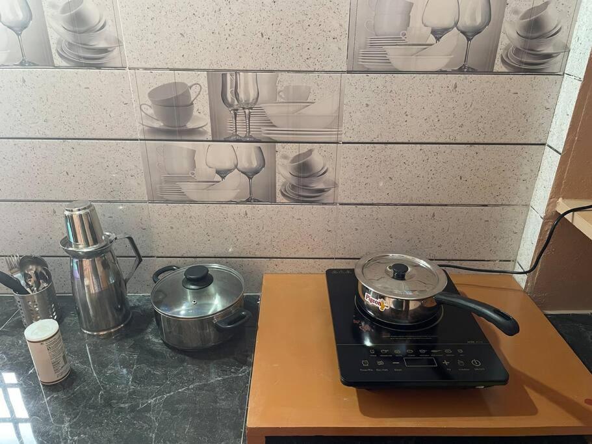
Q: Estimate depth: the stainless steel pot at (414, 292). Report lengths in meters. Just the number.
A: 1.21
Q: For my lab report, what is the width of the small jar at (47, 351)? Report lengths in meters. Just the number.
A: 0.06
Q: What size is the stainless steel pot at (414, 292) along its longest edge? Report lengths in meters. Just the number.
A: 0.30
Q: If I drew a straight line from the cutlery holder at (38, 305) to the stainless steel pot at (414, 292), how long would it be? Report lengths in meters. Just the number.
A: 0.72
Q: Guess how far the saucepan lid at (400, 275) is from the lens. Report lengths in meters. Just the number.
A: 1.23
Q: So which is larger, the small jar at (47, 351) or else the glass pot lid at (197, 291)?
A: glass pot lid
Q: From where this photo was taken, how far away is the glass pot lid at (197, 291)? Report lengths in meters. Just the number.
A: 1.31
